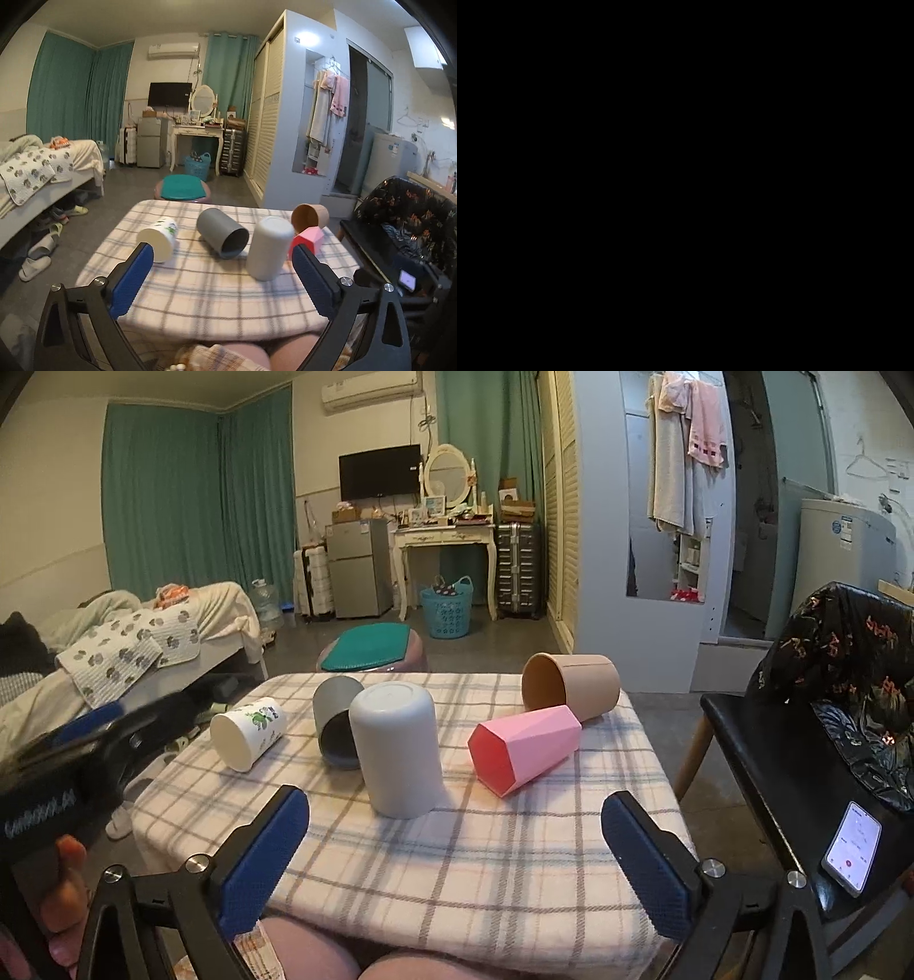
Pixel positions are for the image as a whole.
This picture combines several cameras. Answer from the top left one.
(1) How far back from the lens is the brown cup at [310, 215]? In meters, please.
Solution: 0.47m.
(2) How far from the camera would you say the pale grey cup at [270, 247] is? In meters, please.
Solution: 0.26m.
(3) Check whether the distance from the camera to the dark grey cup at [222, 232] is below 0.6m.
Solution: Yes.
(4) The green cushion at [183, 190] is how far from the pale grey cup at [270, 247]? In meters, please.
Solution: 0.55m.
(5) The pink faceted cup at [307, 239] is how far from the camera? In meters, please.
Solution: 0.31m.
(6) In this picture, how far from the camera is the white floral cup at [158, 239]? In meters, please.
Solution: 0.28m.
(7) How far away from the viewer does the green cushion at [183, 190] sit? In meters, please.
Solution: 0.75m.
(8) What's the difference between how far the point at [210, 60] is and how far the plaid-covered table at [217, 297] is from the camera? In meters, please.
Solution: 2.04m.
